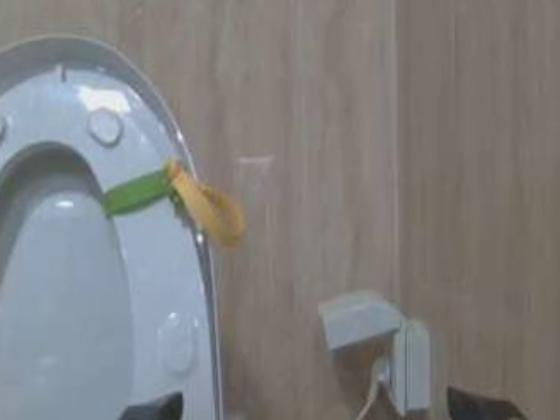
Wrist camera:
Query: Which is further off, the spot at pixel (261, 41) or the lid @ (36, 317)?
[a] the lid @ (36, 317) [b] the spot at pixel (261, 41)
Result: [b] the spot at pixel (261, 41)
Query: What's the camera depth reading for the spot at pixel (55, 43)?
[a] 669 millimeters [b] 1613 millimeters [c] 1039 millimeters
Result: [a] 669 millimeters
Query: At what distance from the camera does the spot at pixel (344, 410) appear?
[a] 1423 millimeters [b] 569 millimeters [c] 900 millimeters
Result: [c] 900 millimeters
Query: For the spot at pixel (371, 130) and the spot at pixel (196, 417), how much farther from the camera is the first?
[a] 392 millimeters [b] 790 millimeters [c] 194 millimeters
Result: [a] 392 millimeters
Query: What distance is there between the lid @ (36, 317) and the spot at pixel (261, 41)?
[a] 947 millimeters [b] 489 millimeters [c] 253 millimeters [d] 1834 millimeters
Result: [b] 489 millimeters
Query: Can you see whether the spot at pixel (492, 29) or the spot at pixel (414, 164) is farther from the camera?
[a] the spot at pixel (414, 164) [b] the spot at pixel (492, 29)
Result: [a] the spot at pixel (414, 164)
Query: In the actual world, the spot at pixel (414, 164) is how far from the spot at pixel (196, 417)?
[a] 2017 millimeters [b] 463 millimeters [c] 966 millimeters
Result: [b] 463 millimeters
